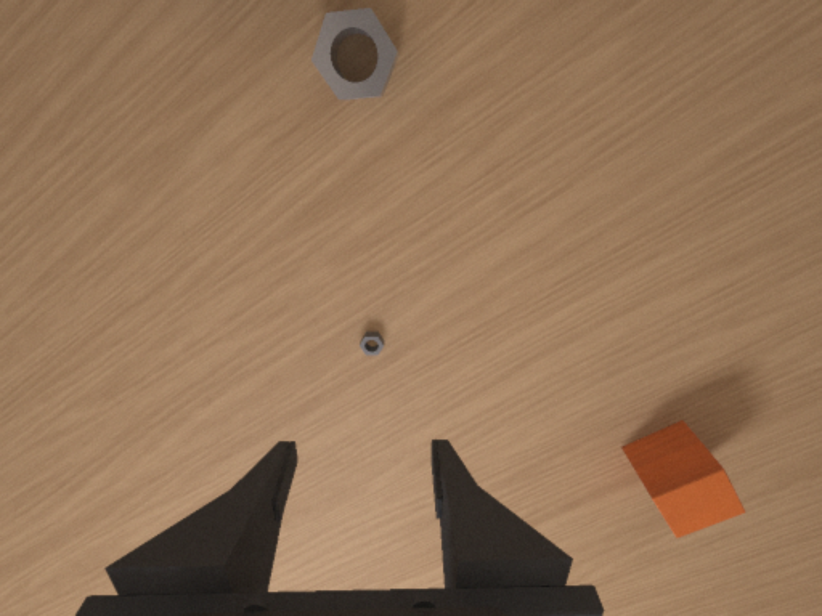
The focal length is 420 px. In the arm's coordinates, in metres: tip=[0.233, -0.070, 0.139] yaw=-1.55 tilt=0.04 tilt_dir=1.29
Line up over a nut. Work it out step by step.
Nut: pixel (368, 347)
Going straight down, the gripper lands at: (386, 306)
Error right in the image ≈ -0.012 m
Error up in the image ≈ -0.027 m
Image right, in the arm's axes = (cos(yaw), sin(yaw)) = (cos(-1.55), sin(-1.55)) = (0.021, -1.000)
Image up, in the arm's axes = (-sin(yaw), cos(yaw)) = (1.000, 0.021)
Move = error right * image right + error up * image up = -0.012 * (0.021, -1.000) + (-0.027) * (1.000, 0.021) = (-0.027, 0.011) m
Target = tip + move = (0.233, -0.070) + (-0.027, 0.011) = (0.206, -0.059) m
Distance to move = sqrt((-0.027)^2 + 0.011^2) = 0.029 m
Lined up before moving (within 0.02 m)? 0.029 >= 0.02, so no
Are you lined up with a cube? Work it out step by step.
Cube: pixel (683, 478)
Going straight down, the gripper lands at: (386, 306)
Error right in the image ≈ 0.176 m
Error up in the image ≈ -0.094 m
Image right, in the arm's axes = (cos(yaw), sin(yaw)) = (cos(-1.55), sin(-1.55)) = (0.021, -1.000)
Image up, in the arm's axes = (-sin(yaw), cos(yaw)) = (1.000, 0.021)
Move = error right * image right + error up * image up = 0.176 * (0.021, -1.000) + (-0.094) * (1.000, 0.021) = (-0.090, -0.178) m
Target = tip + move = (0.233, -0.070) + (-0.090, -0.178) = (0.143, -0.248) m
Distance to move = sqrt((-0.090)^2 + (-0.178)^2) = 0.199 m
Lined up (within 0.02 m)? 0.199 >= 0.02, so no
